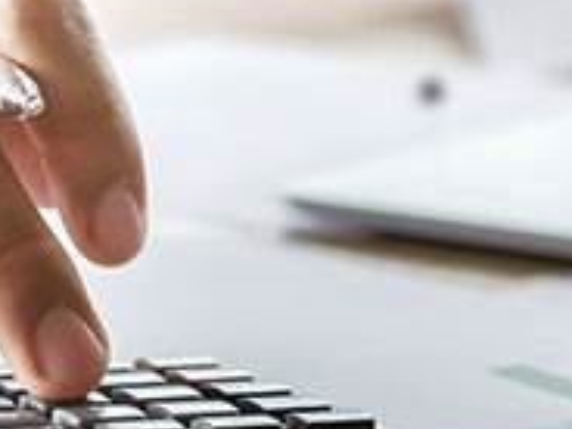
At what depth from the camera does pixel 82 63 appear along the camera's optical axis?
520 mm

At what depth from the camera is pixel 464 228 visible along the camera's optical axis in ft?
2.46

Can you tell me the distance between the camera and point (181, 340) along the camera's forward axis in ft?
2.07

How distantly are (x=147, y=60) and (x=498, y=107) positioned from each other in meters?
0.20

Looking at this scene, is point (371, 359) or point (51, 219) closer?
point (51, 219)

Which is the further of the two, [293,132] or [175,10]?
[175,10]

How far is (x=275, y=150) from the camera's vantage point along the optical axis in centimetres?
90

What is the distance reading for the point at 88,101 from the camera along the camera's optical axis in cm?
51

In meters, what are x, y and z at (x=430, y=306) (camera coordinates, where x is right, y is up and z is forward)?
(0.04, -0.03, 0.68)

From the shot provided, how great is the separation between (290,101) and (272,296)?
309mm

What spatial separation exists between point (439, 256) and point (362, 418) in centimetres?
32

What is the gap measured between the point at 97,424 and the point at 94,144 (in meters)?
0.10

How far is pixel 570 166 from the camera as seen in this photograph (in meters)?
0.83

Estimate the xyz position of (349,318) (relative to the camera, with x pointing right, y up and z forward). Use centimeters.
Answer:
(2, -3, 66)

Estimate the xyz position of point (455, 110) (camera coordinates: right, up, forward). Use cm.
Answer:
(8, 5, 97)

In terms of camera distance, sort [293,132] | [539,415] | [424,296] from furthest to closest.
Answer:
[293,132]
[424,296]
[539,415]

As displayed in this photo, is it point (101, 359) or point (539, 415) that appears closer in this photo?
point (101, 359)

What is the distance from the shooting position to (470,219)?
2.46 feet

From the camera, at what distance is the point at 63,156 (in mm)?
503

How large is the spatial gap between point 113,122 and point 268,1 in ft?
2.62

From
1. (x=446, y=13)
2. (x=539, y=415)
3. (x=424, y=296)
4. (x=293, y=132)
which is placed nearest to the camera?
(x=539, y=415)

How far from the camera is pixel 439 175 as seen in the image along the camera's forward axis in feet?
2.66

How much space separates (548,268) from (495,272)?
2 centimetres
